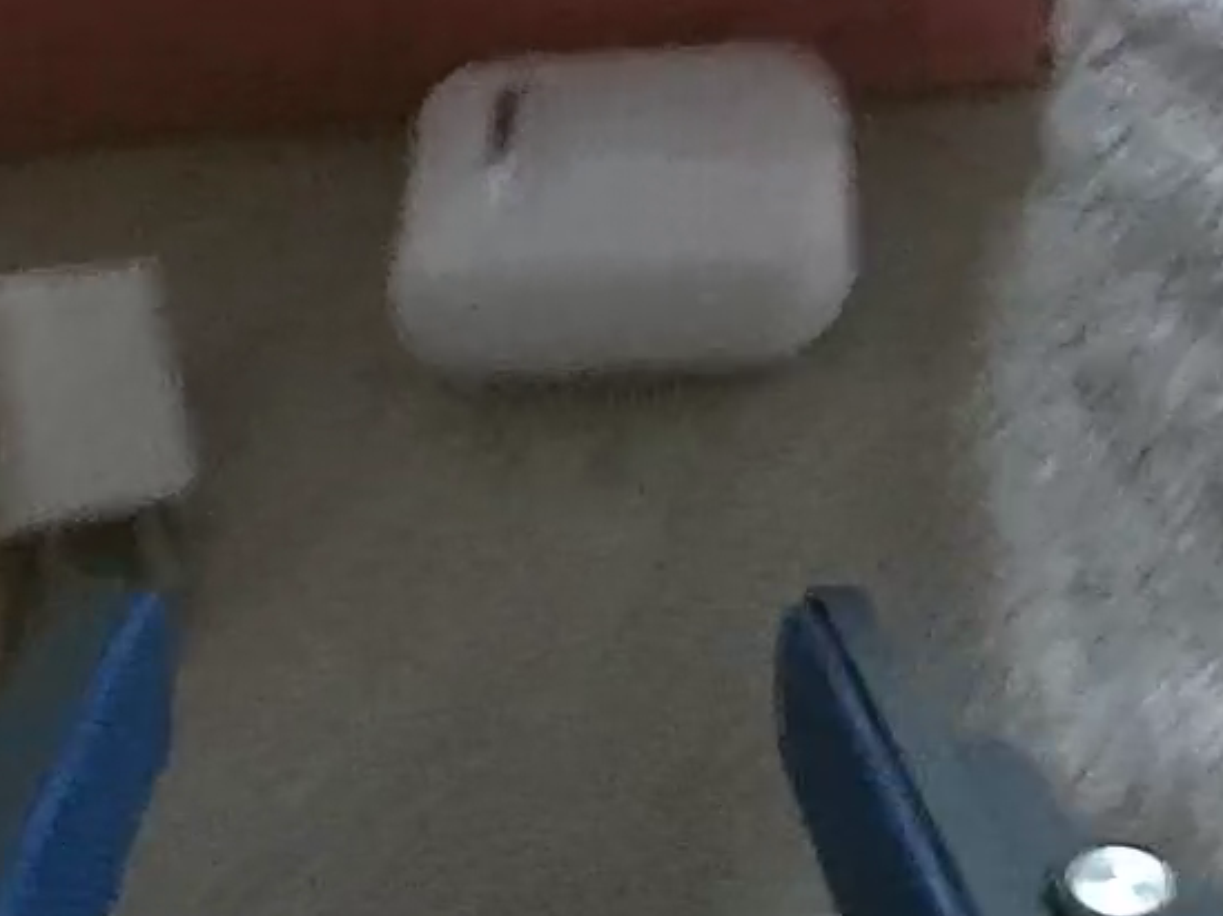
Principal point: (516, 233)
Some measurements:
**Question:** x, y, z in millimetres of the white plug adapter relative to the camera (x right, y down, z forward)?
**Answer:** [-45, 16, 155]

